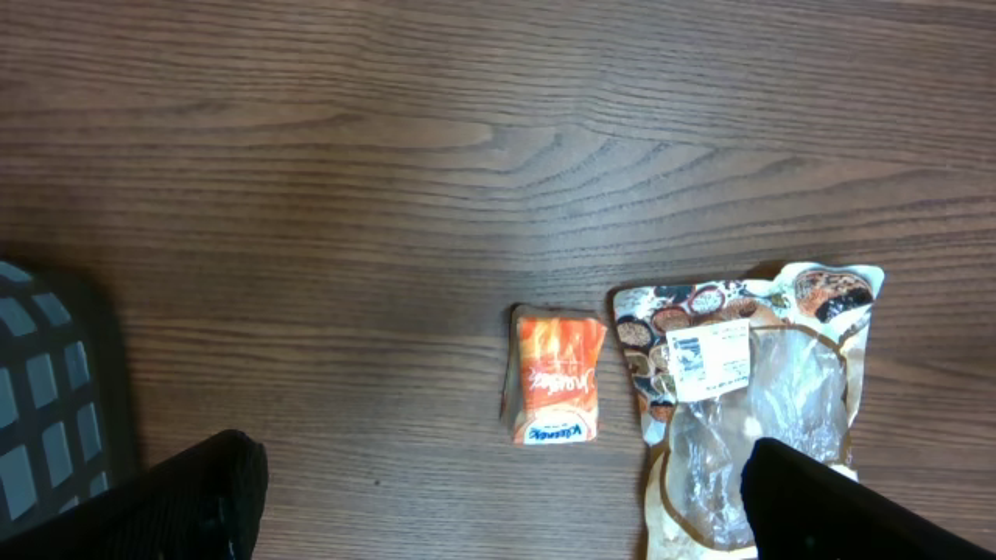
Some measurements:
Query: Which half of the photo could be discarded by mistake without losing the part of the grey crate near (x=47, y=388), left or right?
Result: Right.
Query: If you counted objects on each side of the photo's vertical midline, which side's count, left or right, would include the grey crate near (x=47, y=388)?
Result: Left.
